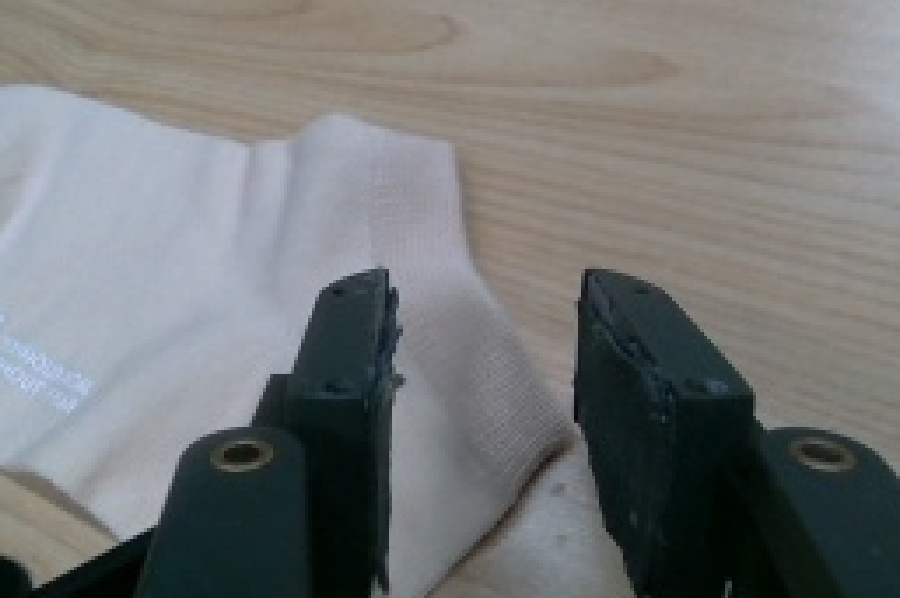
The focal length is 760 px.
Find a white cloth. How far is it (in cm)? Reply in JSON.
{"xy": [43, 264], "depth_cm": 16.4}
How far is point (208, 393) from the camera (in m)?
0.139
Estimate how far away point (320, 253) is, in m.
0.146
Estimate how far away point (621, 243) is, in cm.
13.8
